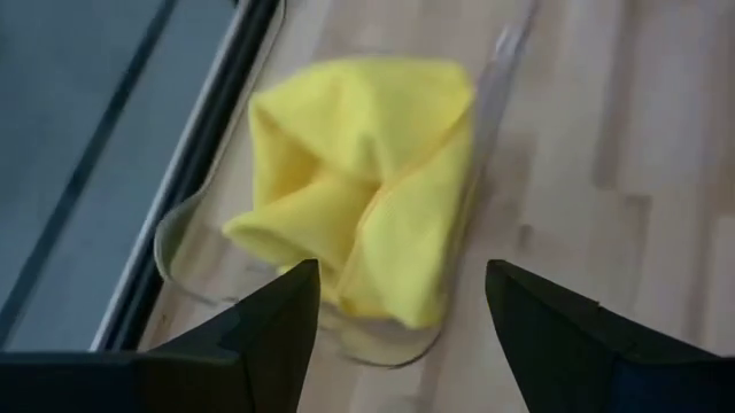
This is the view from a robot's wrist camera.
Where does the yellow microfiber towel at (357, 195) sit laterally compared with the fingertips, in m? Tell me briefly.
0.019 m to the left.
